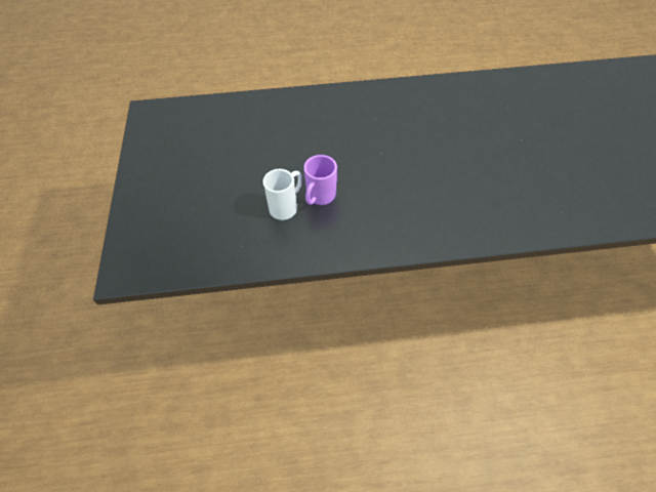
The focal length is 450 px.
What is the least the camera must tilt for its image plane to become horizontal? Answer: 33°
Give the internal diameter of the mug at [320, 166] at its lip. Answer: 2.8 inches
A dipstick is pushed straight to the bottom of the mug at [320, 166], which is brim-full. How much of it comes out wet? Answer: 3.8 inches
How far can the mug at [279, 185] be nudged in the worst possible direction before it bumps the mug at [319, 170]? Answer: 0.3 inches
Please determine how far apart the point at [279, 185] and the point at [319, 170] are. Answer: 4.3 inches
